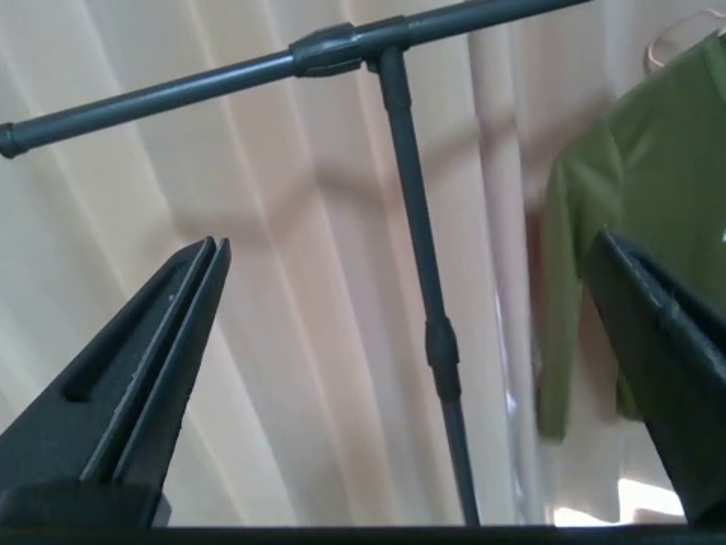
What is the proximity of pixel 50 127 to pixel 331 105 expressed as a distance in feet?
1.088

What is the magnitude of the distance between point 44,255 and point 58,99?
0.183 m

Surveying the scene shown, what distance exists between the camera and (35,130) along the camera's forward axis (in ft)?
1.075

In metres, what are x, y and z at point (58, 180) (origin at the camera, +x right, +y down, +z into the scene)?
(-0.345, -0.104, 0.561)

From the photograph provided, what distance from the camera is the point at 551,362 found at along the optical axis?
65.7 cm

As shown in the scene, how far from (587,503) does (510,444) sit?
1.141ft

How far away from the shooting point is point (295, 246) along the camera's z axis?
0.668 meters

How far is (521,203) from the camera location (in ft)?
2.193

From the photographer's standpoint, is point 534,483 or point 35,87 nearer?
point 35,87

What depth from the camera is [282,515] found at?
87.2cm

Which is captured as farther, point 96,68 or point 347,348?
point 347,348

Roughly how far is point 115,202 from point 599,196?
531 mm

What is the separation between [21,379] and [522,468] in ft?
2.662

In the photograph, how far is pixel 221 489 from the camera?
85.0 centimetres

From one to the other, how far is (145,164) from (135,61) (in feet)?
0.340

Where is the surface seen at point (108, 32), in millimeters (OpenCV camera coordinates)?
(-248, -233, 481)

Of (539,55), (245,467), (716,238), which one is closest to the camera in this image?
(716,238)

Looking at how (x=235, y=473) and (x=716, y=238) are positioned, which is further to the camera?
(x=235, y=473)

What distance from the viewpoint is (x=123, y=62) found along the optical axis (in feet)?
1.637

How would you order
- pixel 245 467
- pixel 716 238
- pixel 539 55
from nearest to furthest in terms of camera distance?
pixel 716 238 → pixel 539 55 → pixel 245 467

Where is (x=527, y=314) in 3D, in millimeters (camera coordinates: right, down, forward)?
(242, 62, 736)

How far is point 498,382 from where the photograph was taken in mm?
788

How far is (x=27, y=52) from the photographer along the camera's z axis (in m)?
0.498
